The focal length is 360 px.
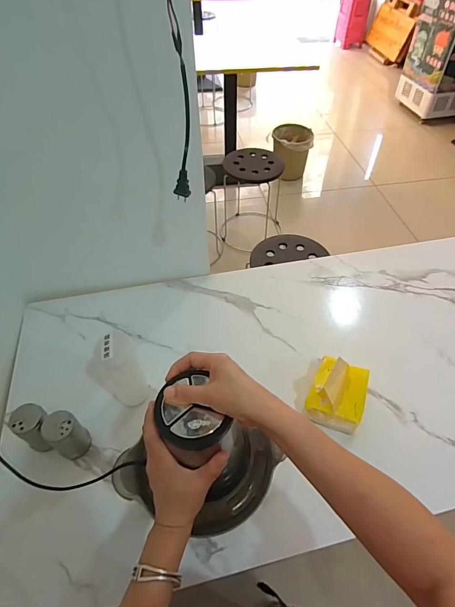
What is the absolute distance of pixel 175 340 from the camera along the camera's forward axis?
2.554 ft

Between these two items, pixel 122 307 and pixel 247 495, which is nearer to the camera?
pixel 247 495

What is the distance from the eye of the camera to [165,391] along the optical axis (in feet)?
1.25

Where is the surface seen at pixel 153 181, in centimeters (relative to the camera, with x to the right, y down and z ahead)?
(-14.2, -23.4, 69.3)

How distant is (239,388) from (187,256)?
51.6cm

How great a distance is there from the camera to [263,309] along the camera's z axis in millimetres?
820

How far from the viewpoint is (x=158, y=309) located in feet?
2.73

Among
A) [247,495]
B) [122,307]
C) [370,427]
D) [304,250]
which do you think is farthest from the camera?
[304,250]

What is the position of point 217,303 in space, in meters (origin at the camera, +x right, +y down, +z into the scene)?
(-0.022, -0.002, 0.831)

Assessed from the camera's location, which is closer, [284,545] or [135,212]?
[284,545]

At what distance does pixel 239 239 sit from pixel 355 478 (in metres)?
1.88

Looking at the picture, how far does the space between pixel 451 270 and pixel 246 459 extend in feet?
2.45

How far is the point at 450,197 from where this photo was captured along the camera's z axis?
7.608ft

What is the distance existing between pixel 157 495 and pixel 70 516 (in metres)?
0.26

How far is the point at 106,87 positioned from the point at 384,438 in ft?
2.46

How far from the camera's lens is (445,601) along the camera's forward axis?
10.34 inches

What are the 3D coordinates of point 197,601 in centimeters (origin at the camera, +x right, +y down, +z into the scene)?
(-7.6, 76.2, 93.9)

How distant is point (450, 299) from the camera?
832 mm

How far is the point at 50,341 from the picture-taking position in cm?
77.8

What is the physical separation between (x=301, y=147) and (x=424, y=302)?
1.65m

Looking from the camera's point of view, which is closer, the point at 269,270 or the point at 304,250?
the point at 269,270

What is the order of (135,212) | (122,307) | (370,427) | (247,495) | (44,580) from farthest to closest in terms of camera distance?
(122,307), (135,212), (370,427), (44,580), (247,495)

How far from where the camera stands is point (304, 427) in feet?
1.12
